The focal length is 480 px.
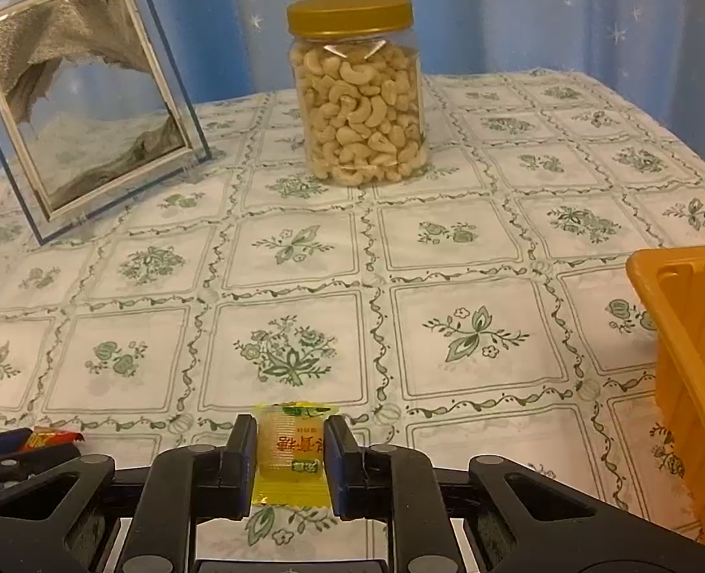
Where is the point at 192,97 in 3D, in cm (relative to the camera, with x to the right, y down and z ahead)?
(-22.1, -27.4, 63.7)

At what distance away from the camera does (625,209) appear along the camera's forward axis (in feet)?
1.057

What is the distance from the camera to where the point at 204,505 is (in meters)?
0.083

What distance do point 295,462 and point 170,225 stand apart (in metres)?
0.285

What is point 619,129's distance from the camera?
1.375 ft

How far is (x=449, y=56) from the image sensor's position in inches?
25.02

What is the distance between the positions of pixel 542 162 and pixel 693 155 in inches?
7.07

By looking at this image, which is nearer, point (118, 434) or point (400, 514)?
point (400, 514)

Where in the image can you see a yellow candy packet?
(292,457)

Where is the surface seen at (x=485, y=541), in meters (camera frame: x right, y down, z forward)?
(0.024, 0.044, 0.075)

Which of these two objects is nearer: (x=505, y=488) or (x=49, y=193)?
(x=505, y=488)

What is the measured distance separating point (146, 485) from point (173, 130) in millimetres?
385

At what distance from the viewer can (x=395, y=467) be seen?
8.7 centimetres

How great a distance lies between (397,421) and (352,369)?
0.125ft

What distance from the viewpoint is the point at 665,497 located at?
16.8 cm

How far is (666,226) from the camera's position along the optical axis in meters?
0.303

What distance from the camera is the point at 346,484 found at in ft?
0.298

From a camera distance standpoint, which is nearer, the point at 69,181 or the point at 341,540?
the point at 341,540
